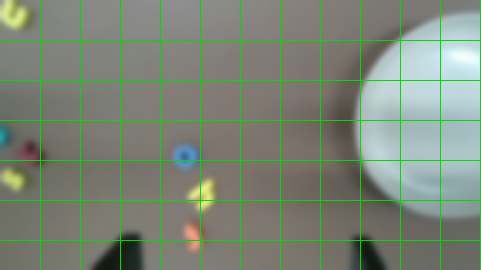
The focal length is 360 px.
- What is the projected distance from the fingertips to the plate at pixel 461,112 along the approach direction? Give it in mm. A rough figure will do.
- 197 millimetres.
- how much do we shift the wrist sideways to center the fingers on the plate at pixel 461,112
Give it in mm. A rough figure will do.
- Right 200 millimetres.
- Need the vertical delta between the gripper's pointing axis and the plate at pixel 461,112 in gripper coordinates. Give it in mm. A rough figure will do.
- Up 38 millimetres.
